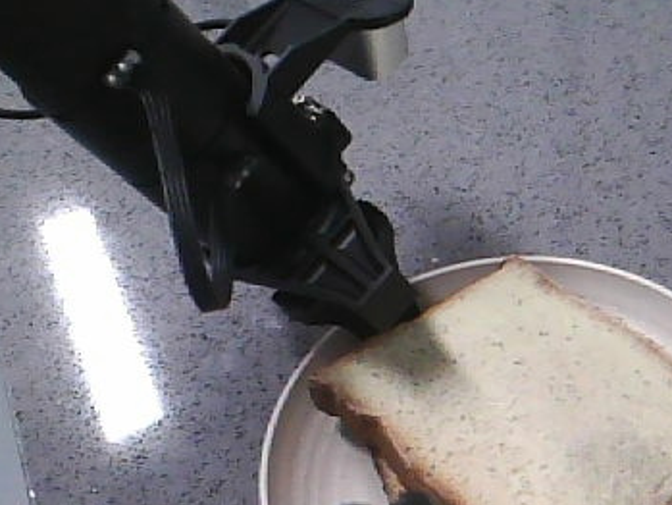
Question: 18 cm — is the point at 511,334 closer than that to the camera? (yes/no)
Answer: no

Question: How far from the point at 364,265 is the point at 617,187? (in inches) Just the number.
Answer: 7.8

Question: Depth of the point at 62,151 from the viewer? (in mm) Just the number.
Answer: 617

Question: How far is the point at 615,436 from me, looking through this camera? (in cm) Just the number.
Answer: 31.9

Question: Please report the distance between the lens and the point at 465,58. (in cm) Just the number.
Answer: 60.2

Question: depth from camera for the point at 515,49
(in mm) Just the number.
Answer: 597

